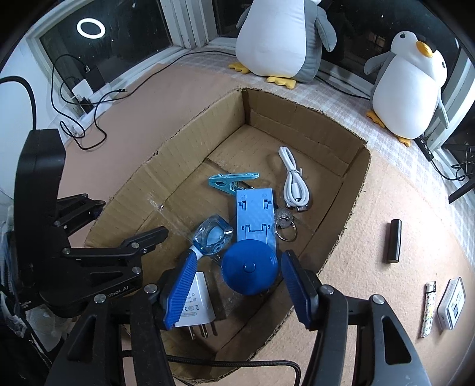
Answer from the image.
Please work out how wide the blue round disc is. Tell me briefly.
The blue round disc measures 5.0 centimetres across.
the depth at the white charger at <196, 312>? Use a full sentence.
The camera depth at the white charger at <196, 312> is 13.4 centimetres.
